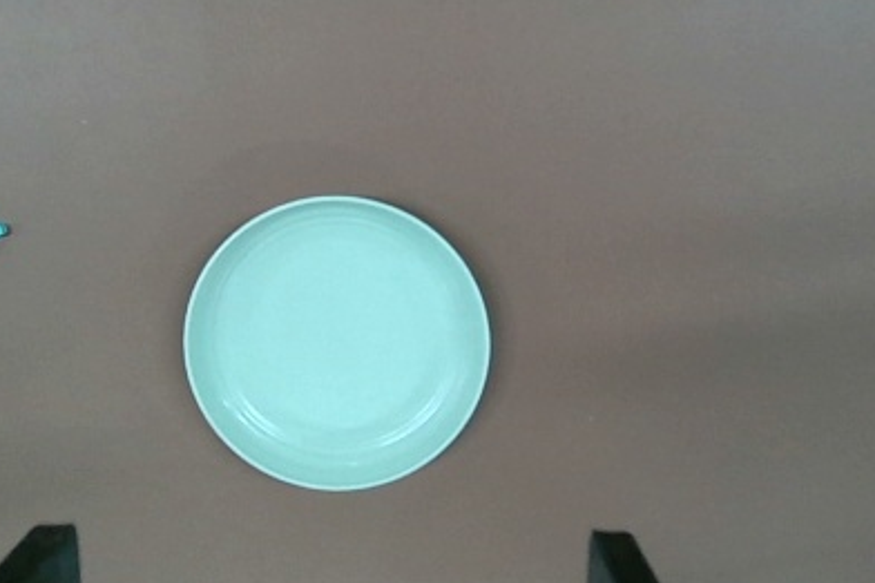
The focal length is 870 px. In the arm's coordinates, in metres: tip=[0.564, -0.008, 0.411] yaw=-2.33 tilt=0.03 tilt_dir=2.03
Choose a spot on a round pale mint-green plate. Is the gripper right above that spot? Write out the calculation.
Round pale mint-green plate: at (335, 322)
Going straight down, the gripper lands at: (381, 238)
Offset right in the picture ≈ -0.032 m
Offset up in the picture ≈ -0.056 m
Picture right, in the arm's axes = (cos(yaw), sin(yaw)) = (cos(-2.33), sin(-2.33)) = (-0.688, -0.725)
Picture up, in the arm's axes = (-sin(yaw), cos(yaw)) = (0.725, -0.688)
Move = offset right × picture right + offset up × picture up = -0.032 × (-0.688, -0.725) + (-0.056) × (0.725, -0.688) = (-0.019, 0.062) m
Target = tip + move = (0.564, -0.008) + (-0.019, 0.062) = (0.545, 0.054) m
Length of the move = √((-0.019)² + 0.062²) = 0.065 m
Lined up (within 0.02 m)? 0.065 ≥ 0.02, so no
